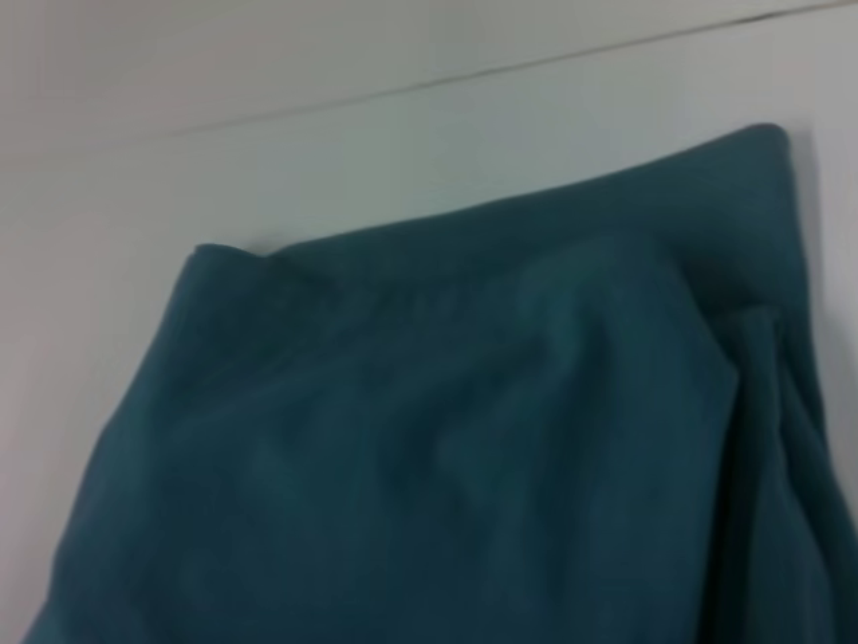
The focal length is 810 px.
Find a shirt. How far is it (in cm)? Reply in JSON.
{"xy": [441, 442], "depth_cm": 24.8}
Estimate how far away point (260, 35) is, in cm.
46.4
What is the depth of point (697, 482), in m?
0.209
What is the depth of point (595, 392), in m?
0.233
